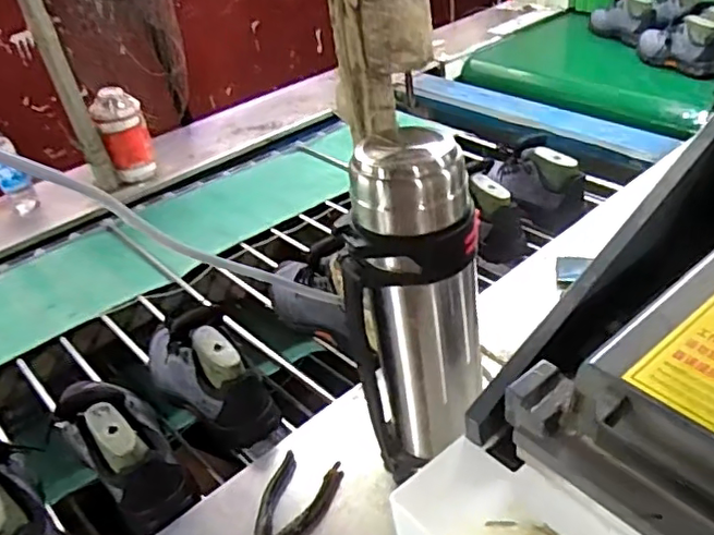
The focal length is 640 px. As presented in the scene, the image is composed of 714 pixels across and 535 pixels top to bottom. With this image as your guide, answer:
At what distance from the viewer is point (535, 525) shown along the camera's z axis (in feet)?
1.705

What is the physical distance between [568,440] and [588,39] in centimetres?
213.3

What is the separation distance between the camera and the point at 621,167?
1.455 metres

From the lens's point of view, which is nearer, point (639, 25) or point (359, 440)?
point (359, 440)

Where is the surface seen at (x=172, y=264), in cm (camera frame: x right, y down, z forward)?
(-34.6, -0.3, 130.1)

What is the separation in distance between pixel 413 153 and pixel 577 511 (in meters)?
0.337

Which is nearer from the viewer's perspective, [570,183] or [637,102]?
[570,183]

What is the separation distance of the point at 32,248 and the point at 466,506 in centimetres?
127.7

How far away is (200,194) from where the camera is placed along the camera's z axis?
168.3cm

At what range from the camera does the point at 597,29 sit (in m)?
2.219

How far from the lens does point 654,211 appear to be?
0.660 metres

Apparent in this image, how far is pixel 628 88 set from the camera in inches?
82.56

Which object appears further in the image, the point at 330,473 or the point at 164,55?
the point at 164,55

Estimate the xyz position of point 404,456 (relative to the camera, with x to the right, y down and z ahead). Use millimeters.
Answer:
(57, 221, 738)

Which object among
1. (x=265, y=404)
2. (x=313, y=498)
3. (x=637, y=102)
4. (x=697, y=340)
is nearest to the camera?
(x=697, y=340)

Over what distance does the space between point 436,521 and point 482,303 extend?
551 mm

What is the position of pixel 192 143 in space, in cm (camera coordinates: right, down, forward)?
(-42.7, -32.6, 181.4)

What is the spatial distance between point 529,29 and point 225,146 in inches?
50.17

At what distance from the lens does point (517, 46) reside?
2.359 meters

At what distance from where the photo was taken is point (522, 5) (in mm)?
2516

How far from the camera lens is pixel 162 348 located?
3.405ft

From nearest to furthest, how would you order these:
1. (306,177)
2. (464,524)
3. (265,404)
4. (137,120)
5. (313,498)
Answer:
1. (464,524)
2. (313,498)
3. (265,404)
4. (137,120)
5. (306,177)
